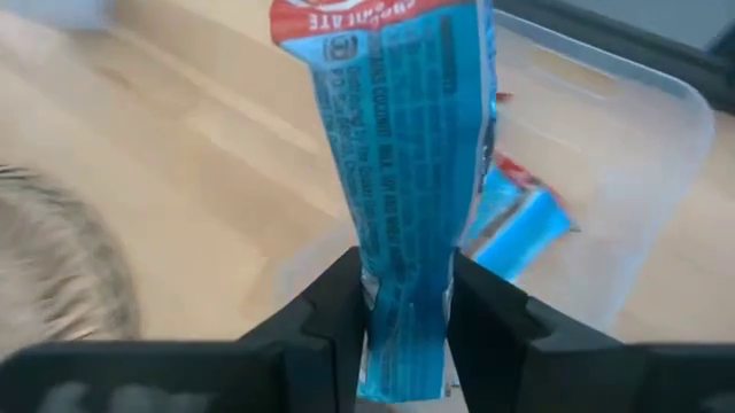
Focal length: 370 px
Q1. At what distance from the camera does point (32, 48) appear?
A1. 38 centimetres

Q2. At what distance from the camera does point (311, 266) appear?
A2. 27 centimetres

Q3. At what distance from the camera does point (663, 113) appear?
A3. 25 centimetres

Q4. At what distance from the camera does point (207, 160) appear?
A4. 31 centimetres

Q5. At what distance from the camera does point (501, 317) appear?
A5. 7 centimetres

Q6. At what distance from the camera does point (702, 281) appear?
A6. 22 centimetres

